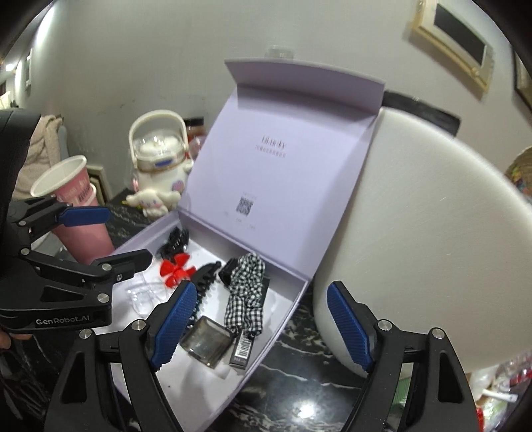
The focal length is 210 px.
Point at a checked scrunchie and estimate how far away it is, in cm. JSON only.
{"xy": [244, 305], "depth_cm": 20.3}
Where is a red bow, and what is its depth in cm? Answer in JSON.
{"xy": [178, 273], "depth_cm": 23.7}
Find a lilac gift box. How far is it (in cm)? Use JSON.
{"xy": [276, 171], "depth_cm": 24.2}
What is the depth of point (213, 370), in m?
0.182
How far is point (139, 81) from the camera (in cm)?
41.7
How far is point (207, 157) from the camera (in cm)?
28.2
